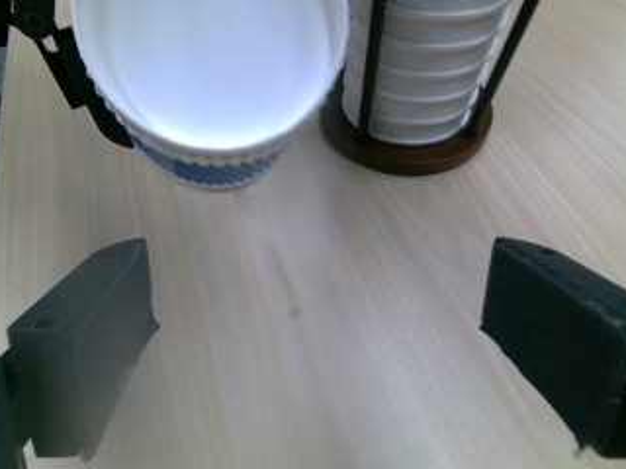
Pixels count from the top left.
Between the spot at (x=10, y=114) and the spot at (x=554, y=415), the one that comes first in depth is the spot at (x=554, y=415).
Measured from the camera, the spot at (x=208, y=344) is nineteen centimetres away.
The estimated depth of the spot at (x=554, y=120) from the camera is twenty-nine centimetres.
Weighing the spot at (x=124, y=153) against the spot at (x=280, y=102) for camera distance, the nearer is the spot at (x=280, y=102).
The distance between the lens and the spot at (x=591, y=323) is seven centimetres.
In the real scene, the spot at (x=10, y=114) and the spot at (x=124, y=153) are separated by ten centimetres, point to point.
